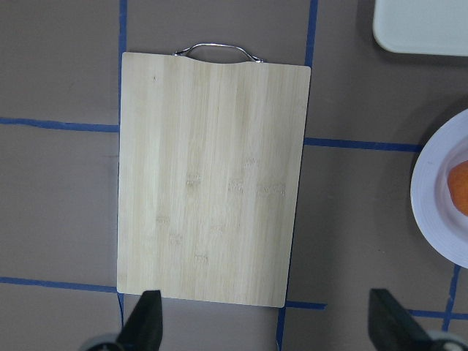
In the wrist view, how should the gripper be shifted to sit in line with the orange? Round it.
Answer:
Right: 26 cm, then up: 2 cm
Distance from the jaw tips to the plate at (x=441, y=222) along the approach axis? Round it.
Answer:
About 29 cm
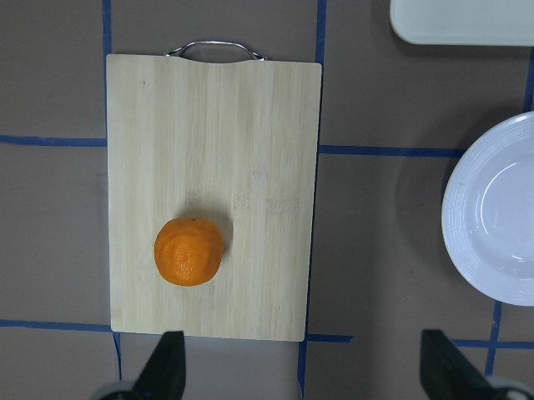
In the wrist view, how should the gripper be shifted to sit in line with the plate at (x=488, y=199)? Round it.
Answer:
Right: 24 cm, then up: 3 cm
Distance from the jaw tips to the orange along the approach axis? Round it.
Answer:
About 24 cm
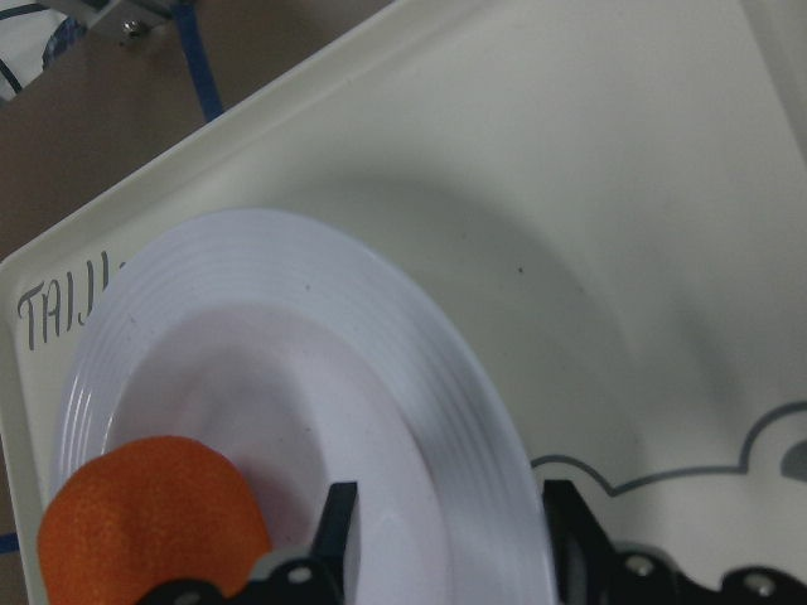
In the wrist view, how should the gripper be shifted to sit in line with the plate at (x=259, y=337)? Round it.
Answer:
Left: 7 cm, then up: 4 cm
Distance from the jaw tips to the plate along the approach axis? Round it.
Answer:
About 6 cm
